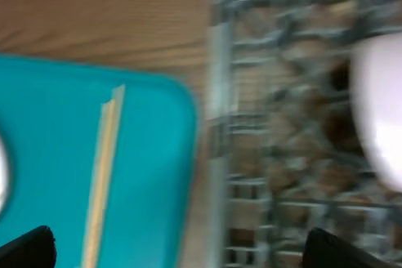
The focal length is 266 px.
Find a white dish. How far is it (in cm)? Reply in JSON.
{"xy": [401, 107], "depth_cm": 15.0}
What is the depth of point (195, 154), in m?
0.29
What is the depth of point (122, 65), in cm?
30.6
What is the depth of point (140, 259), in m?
0.32
